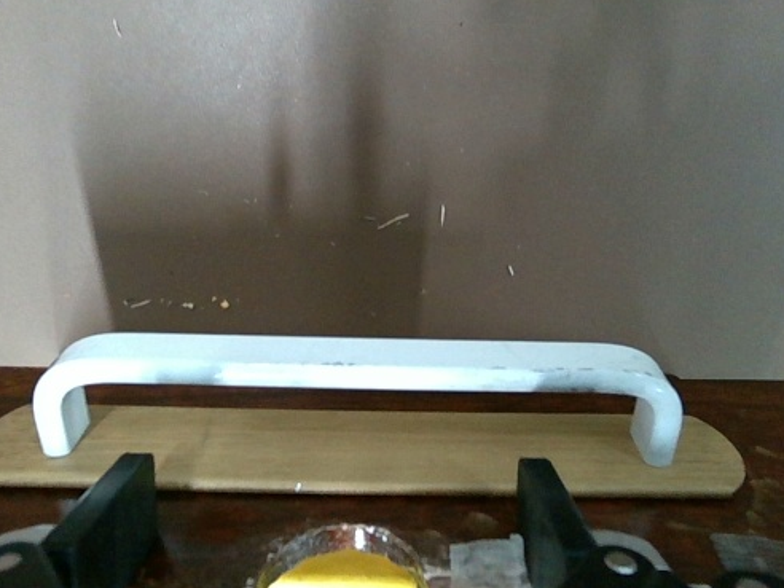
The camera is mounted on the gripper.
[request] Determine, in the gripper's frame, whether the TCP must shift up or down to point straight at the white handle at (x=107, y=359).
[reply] Up.
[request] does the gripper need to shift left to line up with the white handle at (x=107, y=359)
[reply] Yes.
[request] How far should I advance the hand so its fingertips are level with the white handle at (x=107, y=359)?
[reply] Approximately 1.8cm.
